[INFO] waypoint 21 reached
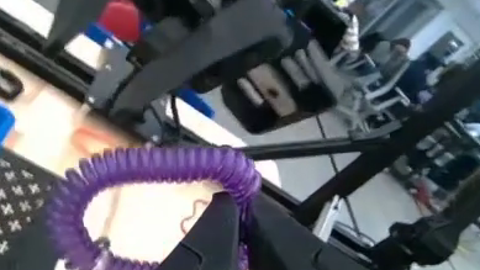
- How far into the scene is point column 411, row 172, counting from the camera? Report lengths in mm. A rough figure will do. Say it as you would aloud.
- Four thousand five hundred forty-five millimetres.
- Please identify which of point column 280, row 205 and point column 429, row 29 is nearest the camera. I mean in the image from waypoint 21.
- Point column 280, row 205.
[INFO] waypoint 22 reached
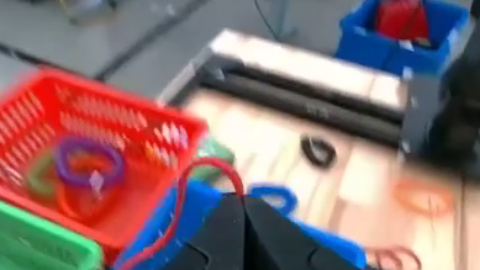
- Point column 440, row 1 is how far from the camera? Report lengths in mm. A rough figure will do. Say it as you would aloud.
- One thousand nine hundred thirty-five millimetres.
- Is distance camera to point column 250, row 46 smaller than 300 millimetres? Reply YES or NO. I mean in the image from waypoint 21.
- YES.
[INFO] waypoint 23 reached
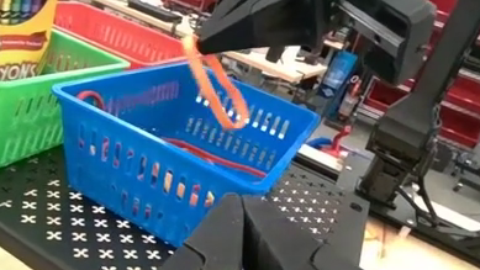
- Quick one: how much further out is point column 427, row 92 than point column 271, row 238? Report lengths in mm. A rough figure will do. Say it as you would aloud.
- Five hundred eighteen millimetres.
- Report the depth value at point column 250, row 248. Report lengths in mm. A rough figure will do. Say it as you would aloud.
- Eighty-six millimetres.
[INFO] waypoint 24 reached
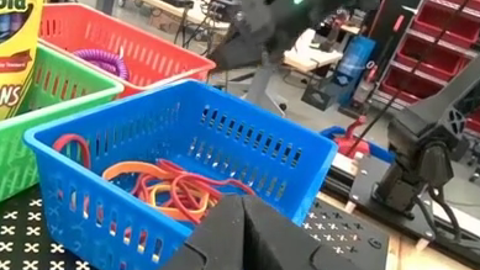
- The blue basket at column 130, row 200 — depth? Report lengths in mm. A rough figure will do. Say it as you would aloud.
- One hundred forty millimetres.
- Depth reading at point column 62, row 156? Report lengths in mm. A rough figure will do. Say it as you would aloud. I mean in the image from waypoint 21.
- Four hundred sixty-five millimetres.
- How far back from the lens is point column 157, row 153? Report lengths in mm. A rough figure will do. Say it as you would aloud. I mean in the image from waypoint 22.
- Three hundred five millimetres.
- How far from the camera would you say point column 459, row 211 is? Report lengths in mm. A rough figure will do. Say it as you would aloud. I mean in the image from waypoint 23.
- Three thousand one hundred six millimetres.
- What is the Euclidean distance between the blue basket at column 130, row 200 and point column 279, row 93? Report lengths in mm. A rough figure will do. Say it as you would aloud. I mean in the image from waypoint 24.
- Three thousand four hundred fifty-seven millimetres.
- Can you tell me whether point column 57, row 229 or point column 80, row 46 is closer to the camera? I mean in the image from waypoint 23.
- Point column 57, row 229.
